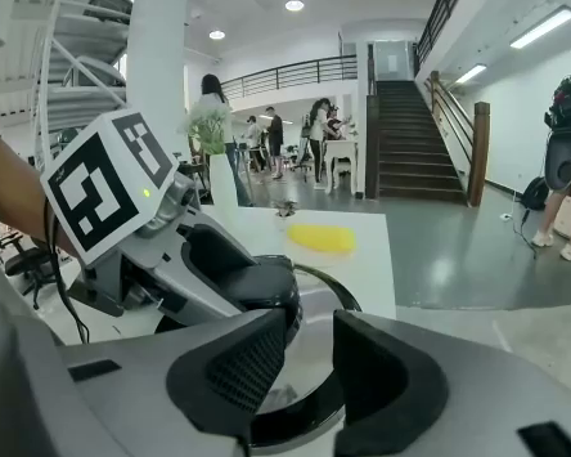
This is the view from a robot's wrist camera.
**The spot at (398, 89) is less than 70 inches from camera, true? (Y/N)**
N

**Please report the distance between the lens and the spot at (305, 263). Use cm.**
About 37.2 centimetres

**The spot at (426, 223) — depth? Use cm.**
About 159.8 centimetres

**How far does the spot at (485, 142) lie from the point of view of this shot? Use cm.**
About 144.6 centimetres

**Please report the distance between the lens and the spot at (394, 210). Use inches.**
About 77.6 inches

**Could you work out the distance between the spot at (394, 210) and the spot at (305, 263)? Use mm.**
About 2002 millimetres

